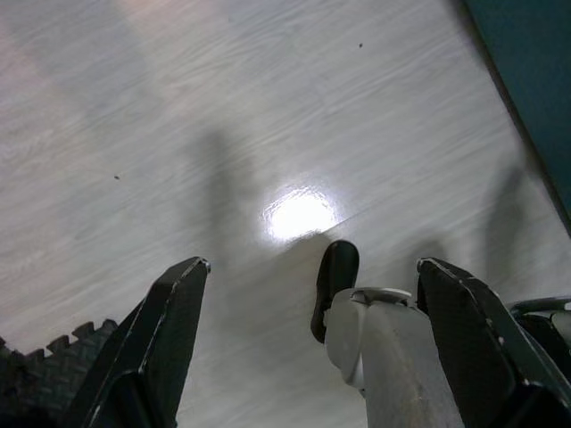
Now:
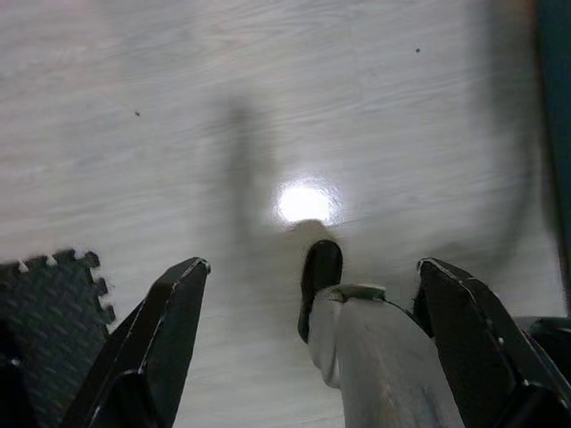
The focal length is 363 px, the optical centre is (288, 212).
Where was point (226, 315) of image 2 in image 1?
[253, 343]
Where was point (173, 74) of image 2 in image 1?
[140, 131]
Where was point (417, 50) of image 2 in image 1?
[360, 45]
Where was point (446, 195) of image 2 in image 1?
[427, 170]
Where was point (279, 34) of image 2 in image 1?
[229, 66]
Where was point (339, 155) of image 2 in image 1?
[316, 162]
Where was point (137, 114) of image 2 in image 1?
[117, 177]
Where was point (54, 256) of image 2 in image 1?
[74, 333]
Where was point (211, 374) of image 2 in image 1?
[255, 405]
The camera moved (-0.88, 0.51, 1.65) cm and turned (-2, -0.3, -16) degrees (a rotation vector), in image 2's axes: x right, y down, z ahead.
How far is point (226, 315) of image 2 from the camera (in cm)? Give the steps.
Same point in image 1: (253, 343)
Lens distortion: small
With the camera's turn undone = (253, 343) rotated by (2, 0.3, 16) degrees = (223, 315)
Disparity in x = 223 - 226 = -3 px, too small to triangulate
Estimated depth: about 66.6 cm
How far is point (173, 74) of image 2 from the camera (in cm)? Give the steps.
Same point in image 1: (140, 131)
Lens distortion: small
With the camera's turn undone = (140, 131) rotated by (2, 0.3, 16) degrees = (171, 80)
Disparity in y = 80 - 74 = 6 px, too small to triangulate
Estimated depth: about 62.0 cm
